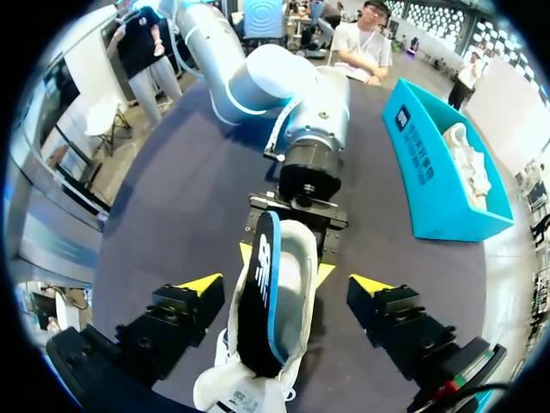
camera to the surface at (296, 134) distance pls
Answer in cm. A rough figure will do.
about 24 cm
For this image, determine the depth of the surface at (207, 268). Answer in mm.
about 242 mm
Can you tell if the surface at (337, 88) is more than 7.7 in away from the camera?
yes
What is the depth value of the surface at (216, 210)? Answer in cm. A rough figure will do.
about 28 cm
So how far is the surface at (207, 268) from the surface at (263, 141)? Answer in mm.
about 258 mm
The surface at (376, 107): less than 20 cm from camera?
no
